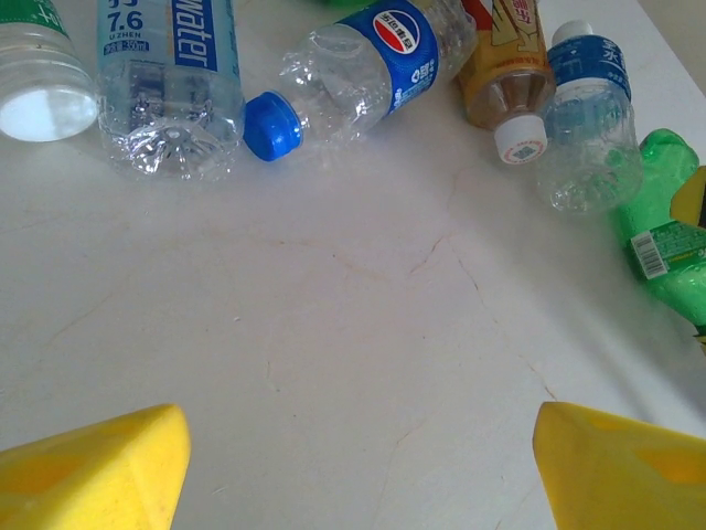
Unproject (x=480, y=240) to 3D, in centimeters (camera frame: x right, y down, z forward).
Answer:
(7.9, -1.5, 27.1)

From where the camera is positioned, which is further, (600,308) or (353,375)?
(600,308)

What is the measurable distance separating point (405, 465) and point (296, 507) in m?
0.054

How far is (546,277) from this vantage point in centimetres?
28.3

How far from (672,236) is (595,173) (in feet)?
0.236

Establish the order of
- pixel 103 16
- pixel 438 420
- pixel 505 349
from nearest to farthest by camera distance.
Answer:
1. pixel 103 16
2. pixel 438 420
3. pixel 505 349

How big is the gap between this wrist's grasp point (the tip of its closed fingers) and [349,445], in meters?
0.112

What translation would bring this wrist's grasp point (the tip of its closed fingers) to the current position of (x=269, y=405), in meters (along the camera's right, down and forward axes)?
(-0.038, 0.027, 0.095)

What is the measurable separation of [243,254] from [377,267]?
7.2 centimetres

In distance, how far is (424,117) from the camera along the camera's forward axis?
0.292 metres

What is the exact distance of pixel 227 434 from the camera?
0.178 m

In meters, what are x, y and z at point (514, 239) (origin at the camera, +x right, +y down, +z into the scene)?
(0.106, -0.017, 0.284)

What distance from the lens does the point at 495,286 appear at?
26.3 cm

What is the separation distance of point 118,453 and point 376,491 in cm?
14.9

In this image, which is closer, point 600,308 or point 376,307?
point 376,307

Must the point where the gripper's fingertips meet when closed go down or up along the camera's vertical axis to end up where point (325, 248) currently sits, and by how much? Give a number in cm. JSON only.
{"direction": "up", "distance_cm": 4.3}

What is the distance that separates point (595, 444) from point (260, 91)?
237mm

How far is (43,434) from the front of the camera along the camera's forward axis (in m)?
0.155

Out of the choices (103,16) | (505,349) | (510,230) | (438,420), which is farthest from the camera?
(510,230)

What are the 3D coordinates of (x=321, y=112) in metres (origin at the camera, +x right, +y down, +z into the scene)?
(-0.016, -0.077, 0.221)

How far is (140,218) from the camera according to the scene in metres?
0.196

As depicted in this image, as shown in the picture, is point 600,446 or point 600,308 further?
point 600,308

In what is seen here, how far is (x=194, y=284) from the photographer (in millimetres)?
195

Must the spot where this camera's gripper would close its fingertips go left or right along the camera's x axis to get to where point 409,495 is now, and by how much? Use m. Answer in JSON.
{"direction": "right", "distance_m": 0.024}

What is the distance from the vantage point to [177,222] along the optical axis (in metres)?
0.202

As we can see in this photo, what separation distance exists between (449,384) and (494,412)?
3.0 centimetres

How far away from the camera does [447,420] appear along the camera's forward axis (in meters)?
0.218
